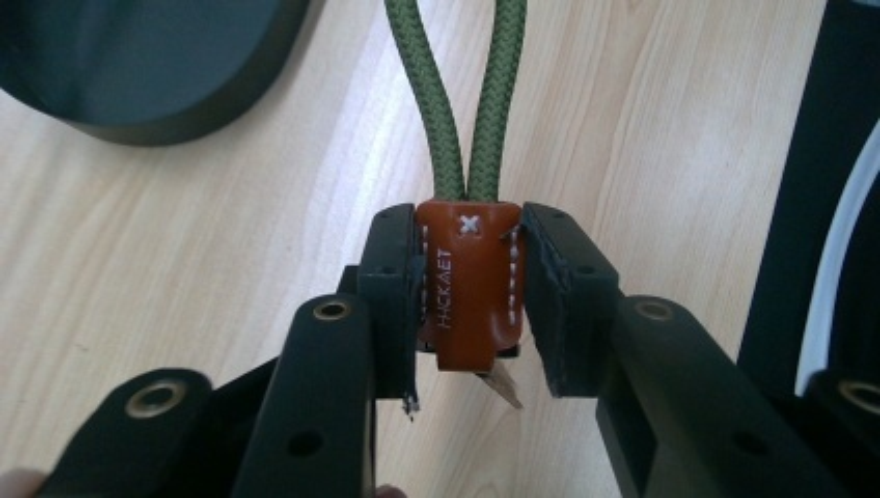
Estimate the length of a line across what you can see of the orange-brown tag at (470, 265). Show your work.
Physical size ≈ 3.7 cm
Opposite edges: (470, 204), (470, 370)
Size in the image = 370 - 204 = 166 px
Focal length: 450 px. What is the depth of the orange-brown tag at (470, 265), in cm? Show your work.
Depth = focal length * physical size / size in the image = 450 * 3.7 / 166 = 10.0 cm
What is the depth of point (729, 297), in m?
0.226
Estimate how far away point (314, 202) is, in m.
0.229
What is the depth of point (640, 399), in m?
0.064
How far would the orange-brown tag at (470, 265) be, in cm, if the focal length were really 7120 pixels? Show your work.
Depth = focal length * physical size / size in the image = 7120 * 3.7 / 166 = 158.7 cm
